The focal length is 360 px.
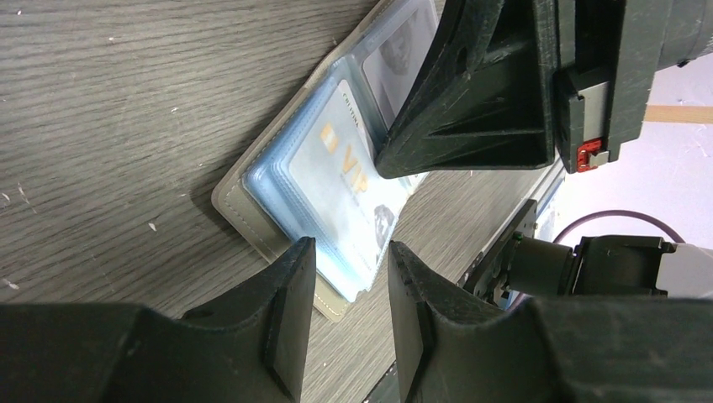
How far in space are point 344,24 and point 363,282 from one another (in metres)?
0.12

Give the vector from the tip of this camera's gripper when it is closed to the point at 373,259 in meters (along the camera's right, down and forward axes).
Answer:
(0.011, 0.011, 0.039)

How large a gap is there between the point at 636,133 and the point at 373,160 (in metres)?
0.10

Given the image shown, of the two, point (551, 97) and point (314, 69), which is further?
point (314, 69)

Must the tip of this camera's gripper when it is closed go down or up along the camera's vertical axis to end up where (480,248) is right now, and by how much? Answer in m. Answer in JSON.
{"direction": "down", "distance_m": 0.026}

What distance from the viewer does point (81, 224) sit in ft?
0.32

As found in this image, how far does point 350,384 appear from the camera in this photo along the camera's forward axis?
22.1 centimetres

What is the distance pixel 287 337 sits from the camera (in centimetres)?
8.9

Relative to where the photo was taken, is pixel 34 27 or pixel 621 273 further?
pixel 621 273

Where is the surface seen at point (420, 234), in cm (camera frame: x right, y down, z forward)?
(4.5, 2.2, 25.5)

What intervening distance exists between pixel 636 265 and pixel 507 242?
11.4cm

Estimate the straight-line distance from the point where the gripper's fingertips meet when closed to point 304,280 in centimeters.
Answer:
3.6

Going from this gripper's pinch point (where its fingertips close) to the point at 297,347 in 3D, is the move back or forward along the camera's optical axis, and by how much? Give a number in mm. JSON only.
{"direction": "back", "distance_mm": 46}

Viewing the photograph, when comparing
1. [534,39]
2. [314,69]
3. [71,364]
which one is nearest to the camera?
[71,364]

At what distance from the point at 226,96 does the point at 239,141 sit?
0.02 meters

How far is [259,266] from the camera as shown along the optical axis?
149mm

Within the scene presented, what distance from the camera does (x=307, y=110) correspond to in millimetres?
139

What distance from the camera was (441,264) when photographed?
0.961 feet

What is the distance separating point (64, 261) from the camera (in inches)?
3.80

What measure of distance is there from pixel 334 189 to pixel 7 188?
101mm

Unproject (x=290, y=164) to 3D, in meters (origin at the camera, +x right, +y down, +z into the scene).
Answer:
(-0.024, -0.014, 0.132)

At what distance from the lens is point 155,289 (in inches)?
4.62

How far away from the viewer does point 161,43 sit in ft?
0.34

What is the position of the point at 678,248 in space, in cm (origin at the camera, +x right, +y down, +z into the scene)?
(27.3, 3.7, 30.3)

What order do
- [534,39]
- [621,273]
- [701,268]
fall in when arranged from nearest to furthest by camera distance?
[534,39] < [701,268] < [621,273]

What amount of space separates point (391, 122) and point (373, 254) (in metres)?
0.07
